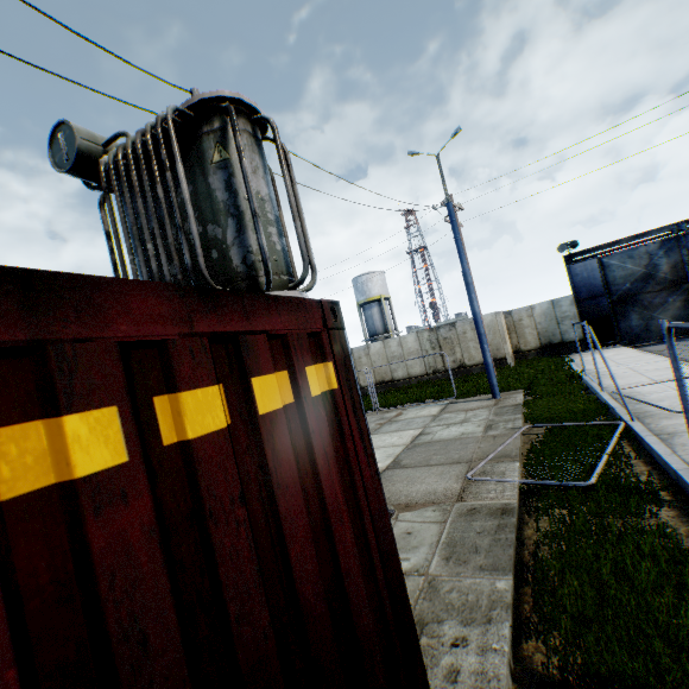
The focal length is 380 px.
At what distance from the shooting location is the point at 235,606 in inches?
49.1

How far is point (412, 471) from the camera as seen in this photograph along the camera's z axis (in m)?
8.23

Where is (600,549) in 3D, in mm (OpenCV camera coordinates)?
(2745, 2210, 4108)

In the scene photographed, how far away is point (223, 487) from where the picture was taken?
4.34ft

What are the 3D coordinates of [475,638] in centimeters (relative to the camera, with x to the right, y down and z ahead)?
(114, 257, 327)

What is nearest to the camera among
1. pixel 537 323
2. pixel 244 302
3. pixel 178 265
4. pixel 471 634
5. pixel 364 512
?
pixel 244 302

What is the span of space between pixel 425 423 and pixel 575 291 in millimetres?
17248

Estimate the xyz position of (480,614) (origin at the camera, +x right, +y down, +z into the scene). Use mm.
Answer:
(1278, 2557, 3548)

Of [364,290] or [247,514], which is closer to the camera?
[247,514]

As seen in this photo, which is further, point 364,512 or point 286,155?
point 286,155

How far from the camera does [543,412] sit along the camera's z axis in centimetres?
1083

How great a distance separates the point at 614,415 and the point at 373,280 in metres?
37.5

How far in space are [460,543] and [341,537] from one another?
369 cm

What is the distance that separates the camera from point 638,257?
75.5 ft

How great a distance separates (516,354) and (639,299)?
23.9 feet

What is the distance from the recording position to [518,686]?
2.94 meters

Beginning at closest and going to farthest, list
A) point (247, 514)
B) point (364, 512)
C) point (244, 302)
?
1. point (247, 514)
2. point (244, 302)
3. point (364, 512)

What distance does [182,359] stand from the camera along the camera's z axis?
4.26 feet

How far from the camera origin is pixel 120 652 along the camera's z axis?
2.99ft

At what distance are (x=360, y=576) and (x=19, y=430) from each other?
1751 mm

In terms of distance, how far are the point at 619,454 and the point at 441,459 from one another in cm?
329

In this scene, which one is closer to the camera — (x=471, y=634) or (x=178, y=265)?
(x=471, y=634)

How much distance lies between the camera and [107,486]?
3.22ft
